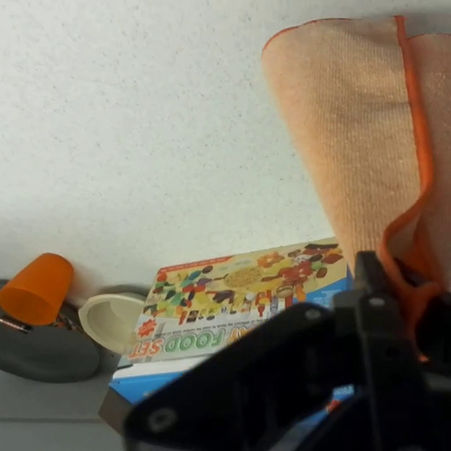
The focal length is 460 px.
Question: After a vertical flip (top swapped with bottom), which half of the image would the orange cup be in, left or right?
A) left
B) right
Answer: A

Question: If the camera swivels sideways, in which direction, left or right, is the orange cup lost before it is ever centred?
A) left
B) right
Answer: B

